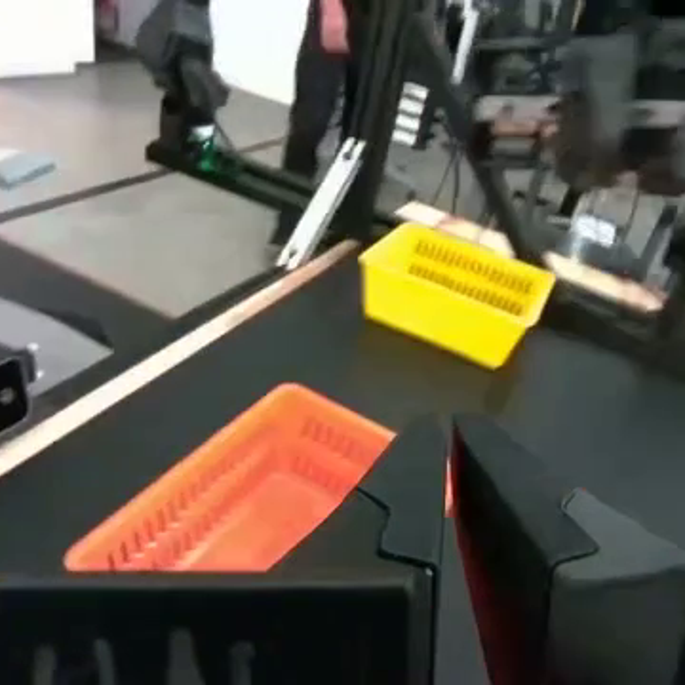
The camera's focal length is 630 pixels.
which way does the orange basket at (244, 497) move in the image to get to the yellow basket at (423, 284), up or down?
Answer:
Up
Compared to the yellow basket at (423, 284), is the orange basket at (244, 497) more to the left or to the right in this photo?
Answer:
Left
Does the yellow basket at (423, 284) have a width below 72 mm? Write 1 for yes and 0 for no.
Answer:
0
